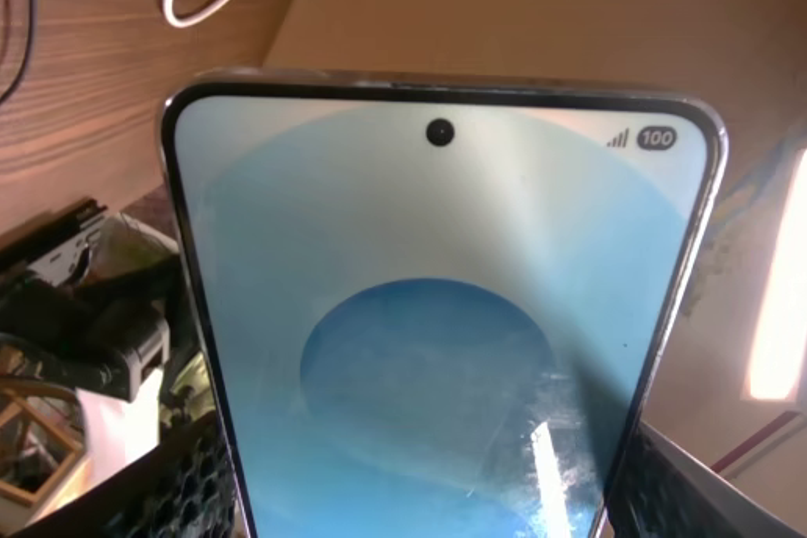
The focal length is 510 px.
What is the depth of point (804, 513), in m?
1.993
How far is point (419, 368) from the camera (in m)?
0.081
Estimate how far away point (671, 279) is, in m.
0.073
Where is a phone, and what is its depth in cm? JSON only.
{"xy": [441, 230], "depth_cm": 7.1}
